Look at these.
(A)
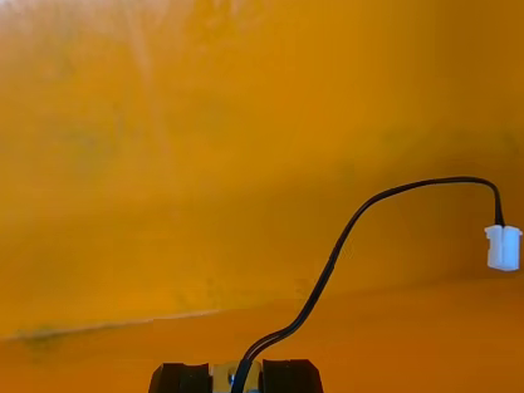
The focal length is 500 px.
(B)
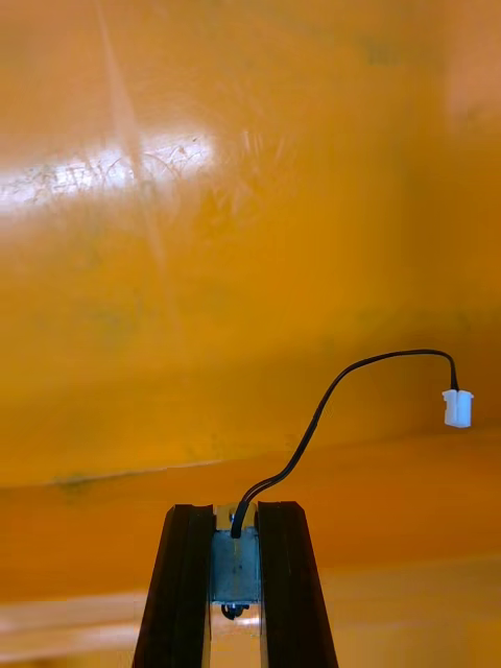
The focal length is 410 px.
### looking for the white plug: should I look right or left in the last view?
right

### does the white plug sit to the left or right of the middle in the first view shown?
right

